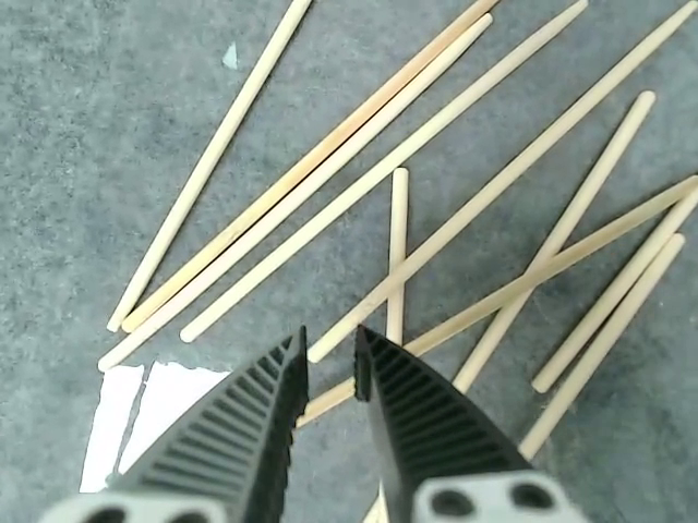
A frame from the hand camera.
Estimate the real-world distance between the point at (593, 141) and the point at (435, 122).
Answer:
5.9 centimetres.
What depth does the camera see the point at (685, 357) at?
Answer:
18.3 centimetres.
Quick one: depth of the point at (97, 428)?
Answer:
18.2 centimetres.
